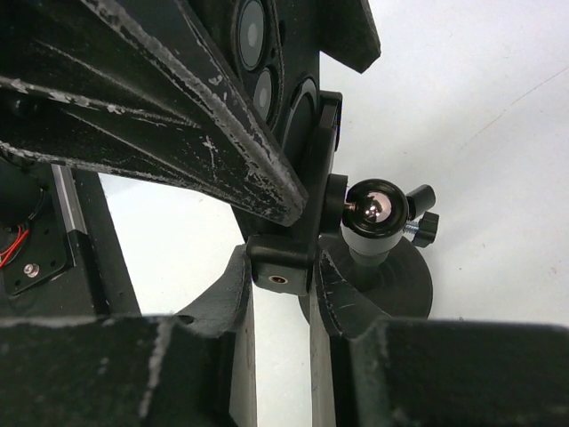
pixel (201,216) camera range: 360 millimetres
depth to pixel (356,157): 354 millimetres
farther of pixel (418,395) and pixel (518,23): pixel (518,23)
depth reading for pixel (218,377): 34 millimetres
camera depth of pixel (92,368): 32 millimetres
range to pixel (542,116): 336 millimetres
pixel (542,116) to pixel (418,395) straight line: 404 millimetres
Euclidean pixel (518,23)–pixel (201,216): 408 millimetres
